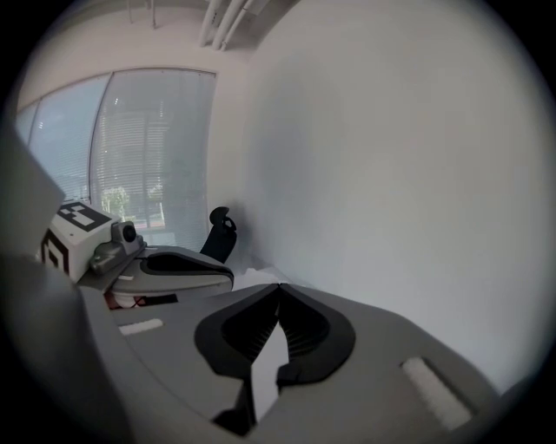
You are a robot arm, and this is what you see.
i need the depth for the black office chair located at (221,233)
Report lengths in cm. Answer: 82.8 centimetres
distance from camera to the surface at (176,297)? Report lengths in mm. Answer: 91 millimetres
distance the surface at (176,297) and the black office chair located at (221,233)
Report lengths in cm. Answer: 79.2 centimetres
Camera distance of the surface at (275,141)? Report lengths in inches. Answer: 21.9 inches
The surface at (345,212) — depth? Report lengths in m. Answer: 0.334 metres
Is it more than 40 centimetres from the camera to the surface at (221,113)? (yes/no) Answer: yes
